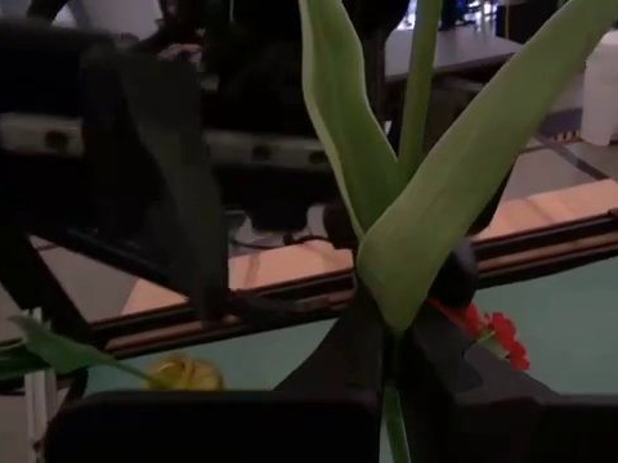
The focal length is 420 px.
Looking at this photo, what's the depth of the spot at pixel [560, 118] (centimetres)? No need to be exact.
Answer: I'd estimate 284 centimetres.
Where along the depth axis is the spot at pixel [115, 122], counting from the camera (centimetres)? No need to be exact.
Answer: Roughly 10 centimetres from the viewpoint.
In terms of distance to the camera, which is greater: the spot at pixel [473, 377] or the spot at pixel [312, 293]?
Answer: That would be the spot at pixel [312, 293].
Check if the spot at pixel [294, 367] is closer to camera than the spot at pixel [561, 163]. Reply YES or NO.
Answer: YES
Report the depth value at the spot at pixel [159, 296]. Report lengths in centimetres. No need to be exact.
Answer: 59 centimetres or so.
